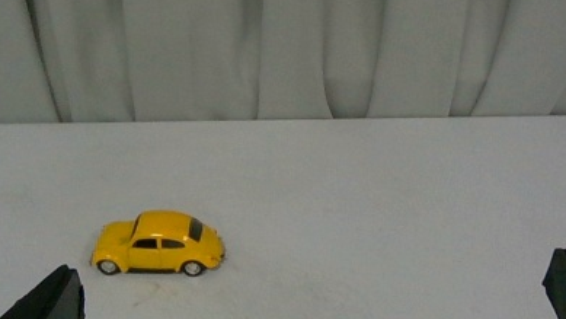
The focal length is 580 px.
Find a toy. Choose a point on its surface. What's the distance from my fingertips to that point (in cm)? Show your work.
Where the fingertips would meet: at (289, 269), depth ≈ 10.0 cm
Toy: at (166, 241), depth ≈ 43.1 cm
Forward = object depth - fingertip depth = 43.1 - 10.0 = 33.1 cm
Right of the fingertips ≈ -6.5 cm
Down from the fingertips ≈ 5.3 cm
Straight-line distance = sqrt(forward^2 + right^2 + down^2) = sqrt(33.1^2 + (-6.5)^2 + 5.3^2) = 34.1 cm
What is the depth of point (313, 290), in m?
0.448
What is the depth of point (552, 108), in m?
0.616
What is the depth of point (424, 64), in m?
0.589
